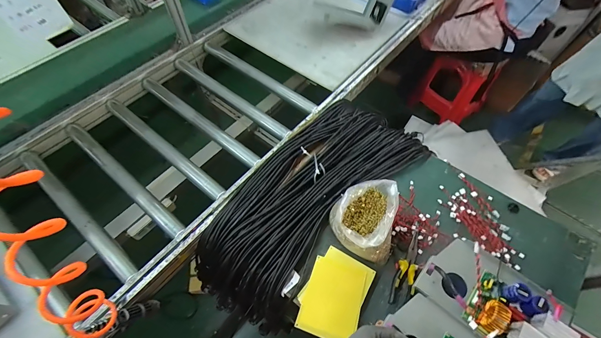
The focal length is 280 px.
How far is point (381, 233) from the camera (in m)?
0.618
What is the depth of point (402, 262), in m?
0.685
